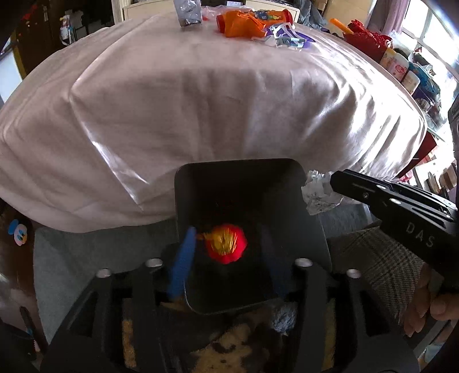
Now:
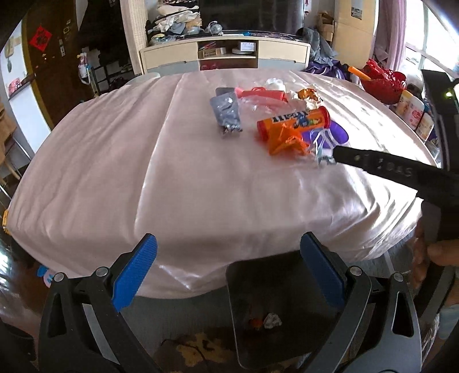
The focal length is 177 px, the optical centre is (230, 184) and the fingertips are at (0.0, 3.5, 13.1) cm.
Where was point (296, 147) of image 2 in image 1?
[253, 28]
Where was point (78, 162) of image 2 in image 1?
[46, 76]
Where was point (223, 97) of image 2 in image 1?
[186, 0]
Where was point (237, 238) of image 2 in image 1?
[172, 76]
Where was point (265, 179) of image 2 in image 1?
[215, 44]
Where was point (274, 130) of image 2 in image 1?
[230, 16]
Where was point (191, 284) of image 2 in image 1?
[137, 193]
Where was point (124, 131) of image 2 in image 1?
[95, 44]
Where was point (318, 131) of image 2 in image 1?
[278, 25]
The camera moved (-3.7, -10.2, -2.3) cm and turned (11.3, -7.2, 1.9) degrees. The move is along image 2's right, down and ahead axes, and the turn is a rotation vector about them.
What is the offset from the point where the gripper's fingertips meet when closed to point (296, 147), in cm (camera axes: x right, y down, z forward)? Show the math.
Same point in image 1: (253, 28)
Lens distortion: too large to triangulate
Depth by eye: about 18.5 cm
Right of the camera: about 7.5 cm
Down from the camera: about -4.2 cm
From the fingertips = (right, down, depth) - fingertips = (7.5, -4.2, 18.5) - (0.0, 3.5, 13.1) = (7.5, -7.7, 5.4) cm
Would the fingertips close on that exact spot? no
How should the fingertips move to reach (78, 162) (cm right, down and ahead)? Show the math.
Same point in image 1: (46, 76)
Lens distortion: too large to triangulate
Depth by eye: about 20.5 cm
Right of the camera: about -24.3 cm
Down from the camera: about -3.5 cm
From the fingertips = (right, down, depth) - fingertips = (-24.3, -3.5, 20.5) - (0.0, 3.5, 13.1) = (-24.3, -7.0, 7.4) cm
Would the fingertips close on that exact spot? no
